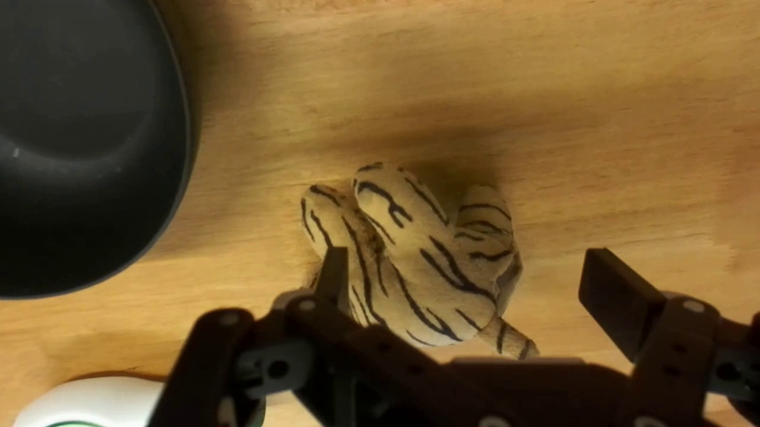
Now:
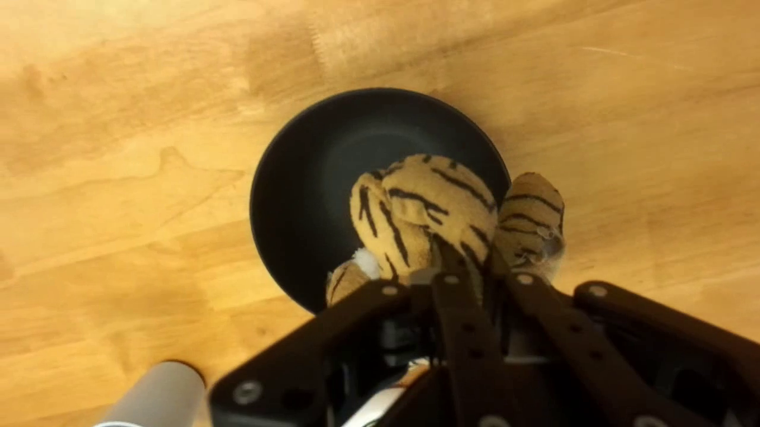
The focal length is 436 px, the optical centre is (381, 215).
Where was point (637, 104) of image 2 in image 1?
out of view
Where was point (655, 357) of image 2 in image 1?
on the gripper
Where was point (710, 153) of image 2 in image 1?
[560, 74]
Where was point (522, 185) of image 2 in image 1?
moved
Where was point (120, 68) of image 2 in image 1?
out of view
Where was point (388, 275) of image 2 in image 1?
moved
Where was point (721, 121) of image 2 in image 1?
[579, 24]
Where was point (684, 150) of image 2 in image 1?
[525, 63]
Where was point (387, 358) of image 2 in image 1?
on the gripper
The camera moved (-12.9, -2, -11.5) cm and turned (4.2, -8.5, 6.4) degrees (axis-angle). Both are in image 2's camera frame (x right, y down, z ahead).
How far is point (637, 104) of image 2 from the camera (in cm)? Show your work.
Same point in image 1: out of view, so can't triangulate
Estimated depth ~ 30.9 cm
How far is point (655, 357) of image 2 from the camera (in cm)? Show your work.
Same point in image 1: it moves with the camera, so can't triangulate
Estimated depth ~ 10.6 cm
